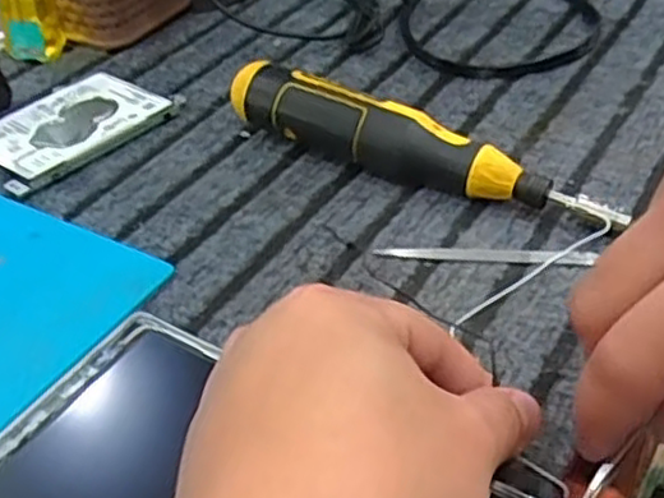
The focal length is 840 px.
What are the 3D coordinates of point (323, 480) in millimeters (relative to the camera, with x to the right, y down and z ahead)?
(-2, 50, 182)

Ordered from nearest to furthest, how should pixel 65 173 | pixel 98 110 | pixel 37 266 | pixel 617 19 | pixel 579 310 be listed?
pixel 579 310 < pixel 37 266 < pixel 65 173 < pixel 98 110 < pixel 617 19

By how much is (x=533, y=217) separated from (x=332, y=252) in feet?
0.319

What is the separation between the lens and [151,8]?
1.848 feet

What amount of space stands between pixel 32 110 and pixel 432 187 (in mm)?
234

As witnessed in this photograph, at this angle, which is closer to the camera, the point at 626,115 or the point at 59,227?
the point at 59,227

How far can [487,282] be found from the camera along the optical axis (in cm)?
37.1

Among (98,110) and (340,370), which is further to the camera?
(98,110)

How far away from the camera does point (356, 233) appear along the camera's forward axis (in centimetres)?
40.2

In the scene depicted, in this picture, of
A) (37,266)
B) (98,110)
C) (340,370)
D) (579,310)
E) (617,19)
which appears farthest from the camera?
(617,19)

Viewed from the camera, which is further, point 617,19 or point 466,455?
point 617,19

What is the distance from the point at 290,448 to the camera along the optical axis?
7.50 inches

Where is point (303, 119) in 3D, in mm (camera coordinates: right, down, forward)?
(-15, -67, 433)

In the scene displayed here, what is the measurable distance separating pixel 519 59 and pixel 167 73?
0.219 m

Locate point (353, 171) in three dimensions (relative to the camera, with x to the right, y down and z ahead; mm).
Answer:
(11, -40, 435)

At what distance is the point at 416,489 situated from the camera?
0.195 meters

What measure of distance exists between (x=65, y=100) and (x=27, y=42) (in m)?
0.073

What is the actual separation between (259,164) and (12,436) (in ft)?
0.636

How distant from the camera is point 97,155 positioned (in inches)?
17.98

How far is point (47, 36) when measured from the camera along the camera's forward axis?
55.1 centimetres

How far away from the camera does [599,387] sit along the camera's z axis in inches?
9.13

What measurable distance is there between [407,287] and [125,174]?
0.170 meters

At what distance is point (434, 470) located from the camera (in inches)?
8.01
